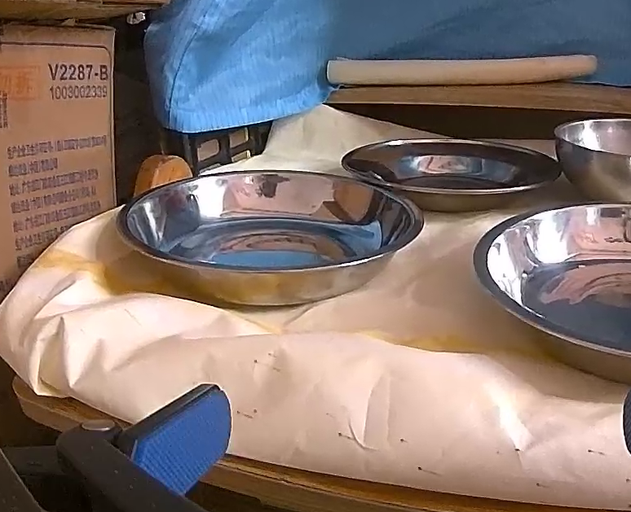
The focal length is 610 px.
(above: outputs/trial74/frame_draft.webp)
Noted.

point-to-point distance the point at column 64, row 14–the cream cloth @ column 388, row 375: 270 mm.
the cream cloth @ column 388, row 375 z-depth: 208 mm.
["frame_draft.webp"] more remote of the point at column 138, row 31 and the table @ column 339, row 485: The point at column 138, row 31.
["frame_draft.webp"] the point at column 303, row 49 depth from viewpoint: 502 mm.
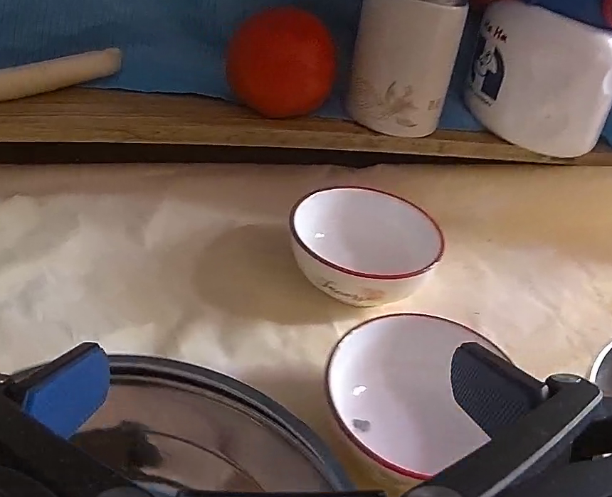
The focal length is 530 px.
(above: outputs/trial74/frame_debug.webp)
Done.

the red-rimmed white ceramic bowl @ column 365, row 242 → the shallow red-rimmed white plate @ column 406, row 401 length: 118 mm.
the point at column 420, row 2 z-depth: 281 mm.
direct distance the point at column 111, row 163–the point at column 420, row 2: 227 mm.
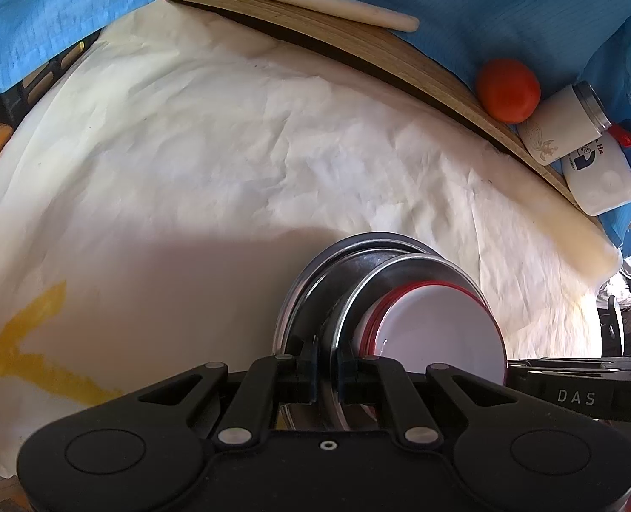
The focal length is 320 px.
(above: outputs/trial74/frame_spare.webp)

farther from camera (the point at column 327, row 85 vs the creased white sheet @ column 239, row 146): The point at column 327, row 85.
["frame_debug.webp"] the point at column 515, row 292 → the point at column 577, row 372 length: 73 mm.
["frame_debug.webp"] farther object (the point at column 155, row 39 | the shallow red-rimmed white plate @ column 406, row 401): The point at column 155, row 39.
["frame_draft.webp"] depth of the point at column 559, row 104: 449 mm.
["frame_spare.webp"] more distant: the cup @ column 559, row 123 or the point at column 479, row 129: The point at column 479, row 129.
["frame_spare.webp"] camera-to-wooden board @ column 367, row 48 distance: 231 mm.
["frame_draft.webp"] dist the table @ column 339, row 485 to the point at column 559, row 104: 375 mm.
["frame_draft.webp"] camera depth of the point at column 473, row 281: 293 mm.
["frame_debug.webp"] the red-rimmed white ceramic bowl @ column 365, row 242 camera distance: 331 mm.
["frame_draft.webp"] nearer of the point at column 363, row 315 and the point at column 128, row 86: The point at column 363, row 315.
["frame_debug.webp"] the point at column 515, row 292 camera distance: 327 mm.
